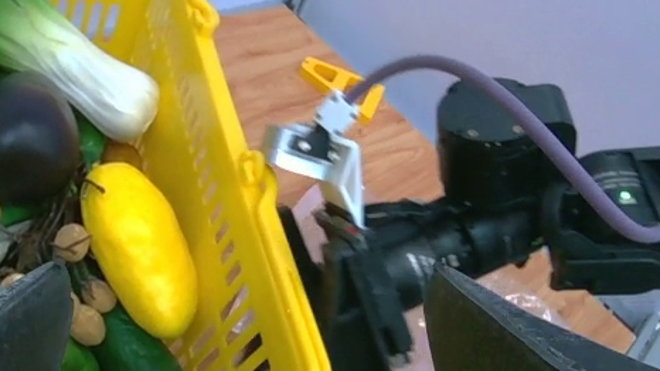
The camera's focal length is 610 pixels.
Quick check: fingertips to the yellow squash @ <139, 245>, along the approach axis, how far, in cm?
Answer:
To be level with the yellow squash @ <139, 245>, the gripper must still advance 13.4 cm.
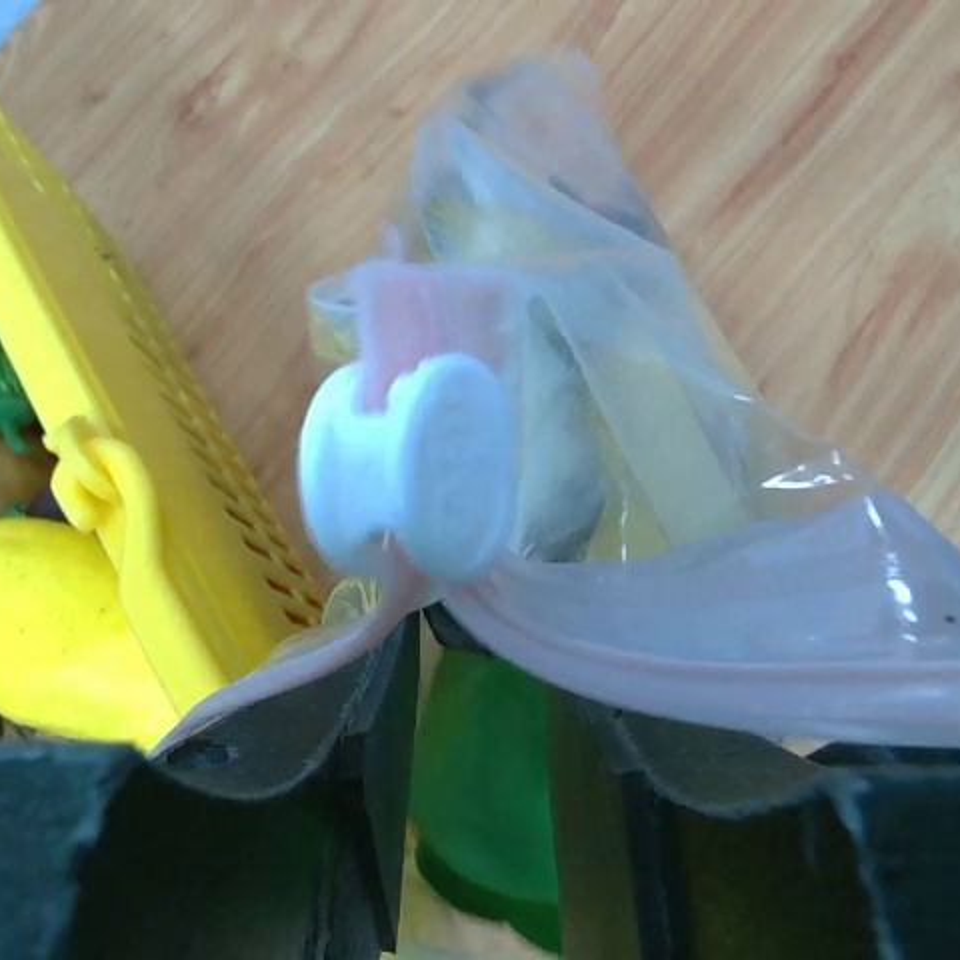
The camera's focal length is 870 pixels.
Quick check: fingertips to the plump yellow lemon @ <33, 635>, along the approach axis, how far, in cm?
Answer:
To be level with the plump yellow lemon @ <33, 635>, the gripper must still advance 4.0 cm.
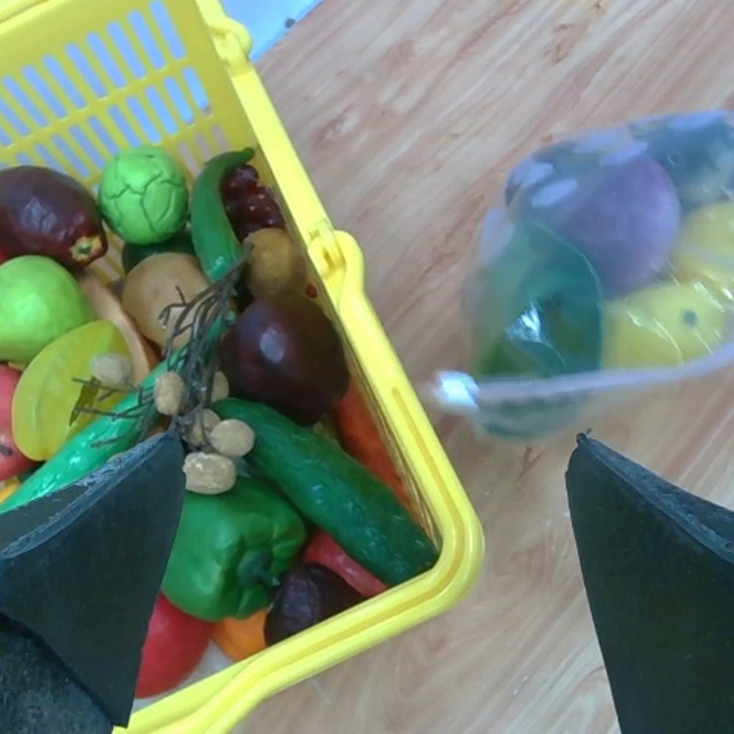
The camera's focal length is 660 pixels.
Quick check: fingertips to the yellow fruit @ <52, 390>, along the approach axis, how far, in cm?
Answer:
To be level with the yellow fruit @ <52, 390>, the gripper must still advance 15.2 cm.
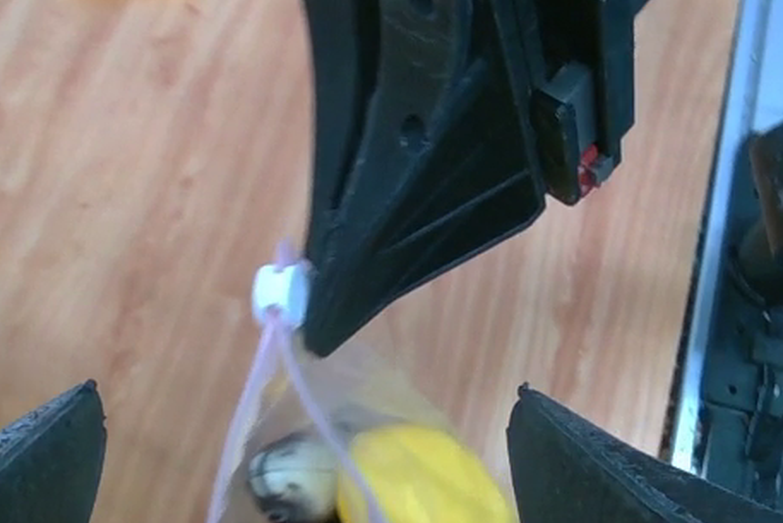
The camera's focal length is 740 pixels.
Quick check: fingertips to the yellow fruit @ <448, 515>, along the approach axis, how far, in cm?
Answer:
To be level with the yellow fruit @ <448, 515>, the gripper must still advance 3.8 cm.
